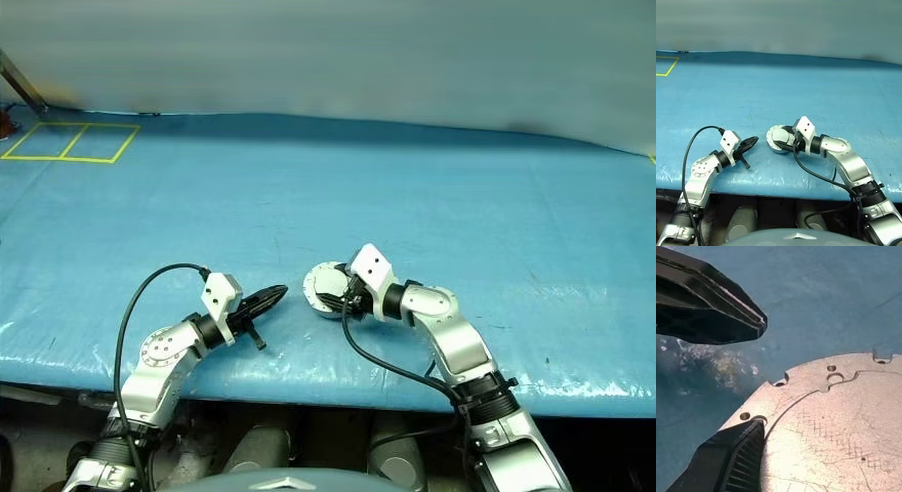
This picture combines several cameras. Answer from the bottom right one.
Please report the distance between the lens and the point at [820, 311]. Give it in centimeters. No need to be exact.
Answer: I'd say 22 centimeters.
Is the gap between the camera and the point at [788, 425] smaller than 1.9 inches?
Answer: No.
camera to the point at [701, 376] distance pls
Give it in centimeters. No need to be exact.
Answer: About 19 centimeters from the camera.
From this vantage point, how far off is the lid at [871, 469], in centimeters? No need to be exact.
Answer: About 9 centimeters.
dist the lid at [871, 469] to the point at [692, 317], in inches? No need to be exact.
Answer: Close to 4 inches.
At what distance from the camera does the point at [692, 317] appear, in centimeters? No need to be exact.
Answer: Close to 15 centimeters.
